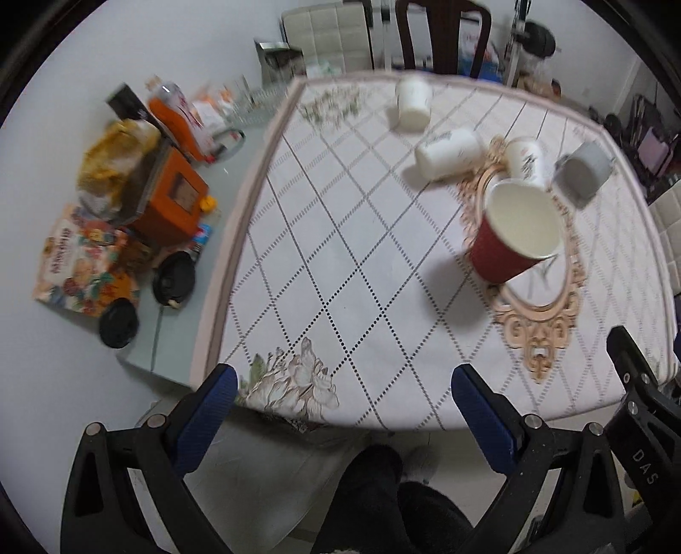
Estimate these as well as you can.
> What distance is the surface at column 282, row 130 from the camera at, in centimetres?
That's 42.8 cm.
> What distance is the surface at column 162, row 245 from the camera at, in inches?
Close to 15.2 in.
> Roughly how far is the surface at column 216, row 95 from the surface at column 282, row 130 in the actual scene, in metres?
It's about 0.257 m.
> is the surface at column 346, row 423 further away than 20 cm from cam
yes
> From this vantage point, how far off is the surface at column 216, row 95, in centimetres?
Approximately 45.2 cm.
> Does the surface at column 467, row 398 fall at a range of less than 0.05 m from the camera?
no
